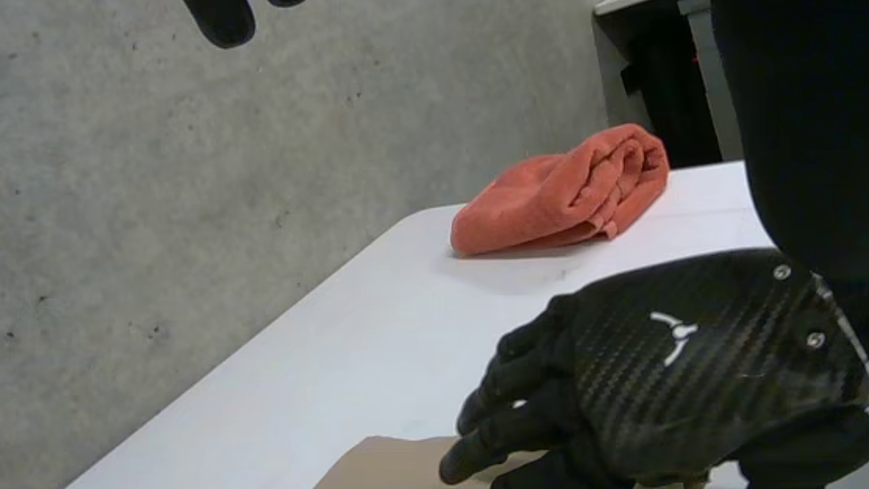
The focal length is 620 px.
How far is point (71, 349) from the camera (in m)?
0.600
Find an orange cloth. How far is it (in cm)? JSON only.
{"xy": [568, 192], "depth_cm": 61.4}
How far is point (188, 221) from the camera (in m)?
0.713
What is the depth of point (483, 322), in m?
0.572
